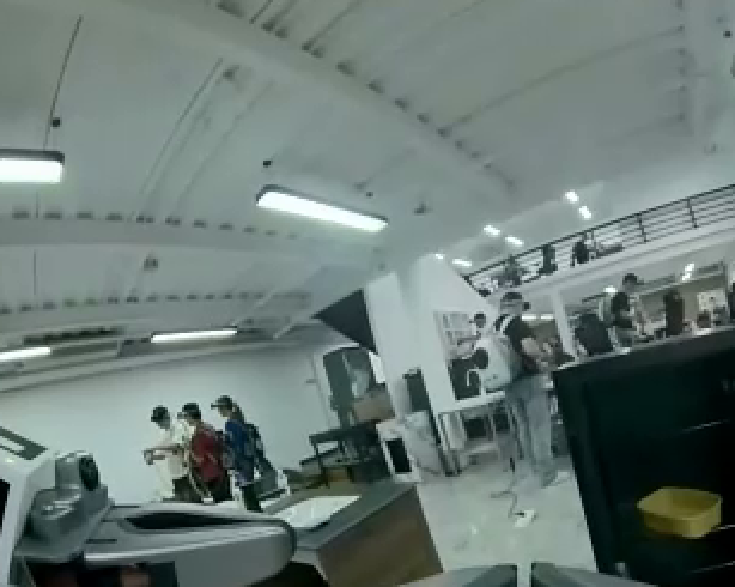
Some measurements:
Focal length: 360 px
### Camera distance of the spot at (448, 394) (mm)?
3956

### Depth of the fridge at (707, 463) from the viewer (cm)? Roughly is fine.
42

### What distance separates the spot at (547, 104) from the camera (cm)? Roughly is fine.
248

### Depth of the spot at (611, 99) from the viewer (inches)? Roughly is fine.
93

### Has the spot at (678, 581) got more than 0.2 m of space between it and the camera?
yes

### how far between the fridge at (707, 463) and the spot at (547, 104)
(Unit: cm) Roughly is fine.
281

